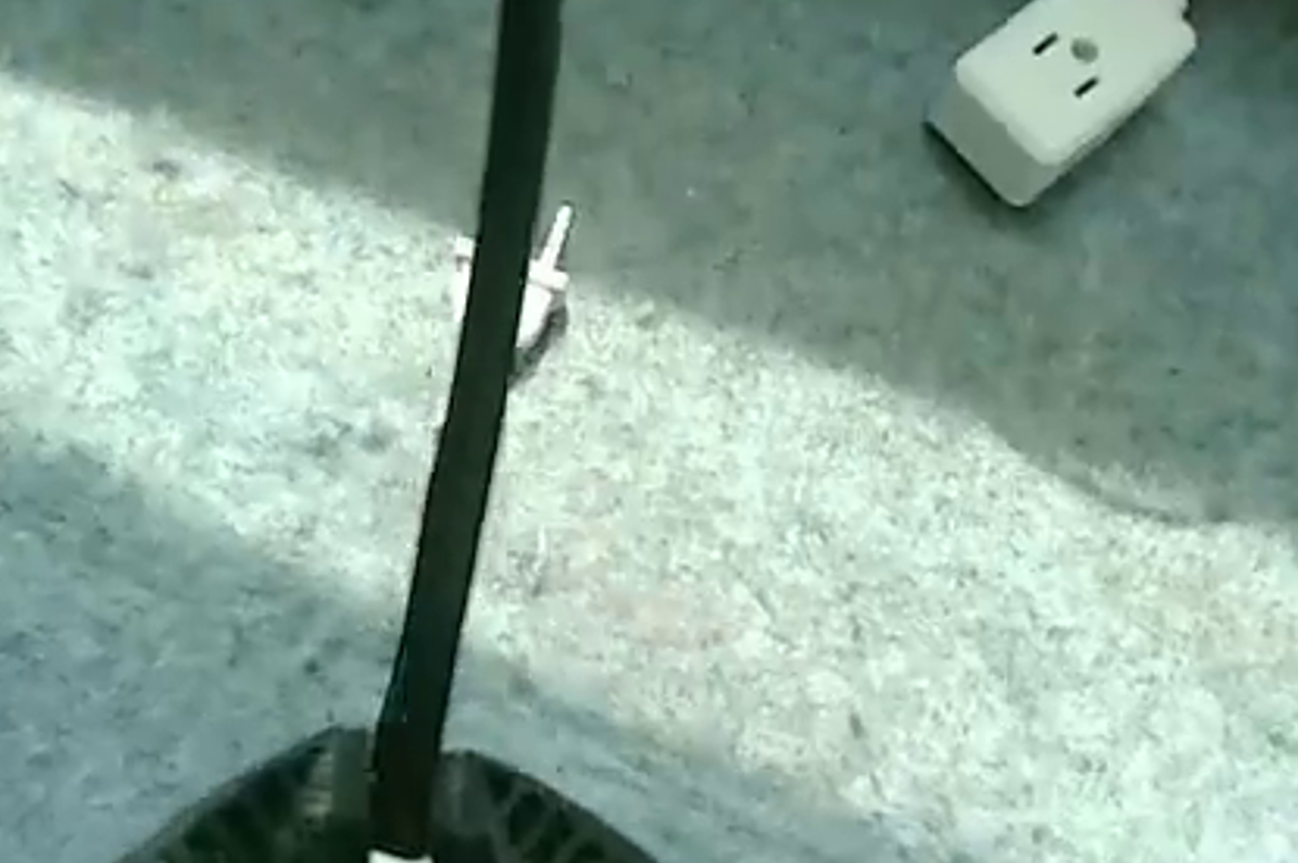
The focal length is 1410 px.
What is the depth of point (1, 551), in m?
0.284
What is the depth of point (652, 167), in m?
0.304
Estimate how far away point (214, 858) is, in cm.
10.9
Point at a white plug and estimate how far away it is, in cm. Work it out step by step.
Position in the image: (1036, 98)
Edges: (1020, 11), (1117, 125)
Size in the image = √((1117 - 1020)² + (125 - 11)²) = 150 px
Physical size ≈ 3.1 cm
Distance from the camera = focal length × physical size / size in the image = 1410 × 3.1 / 150 = 29.1 cm
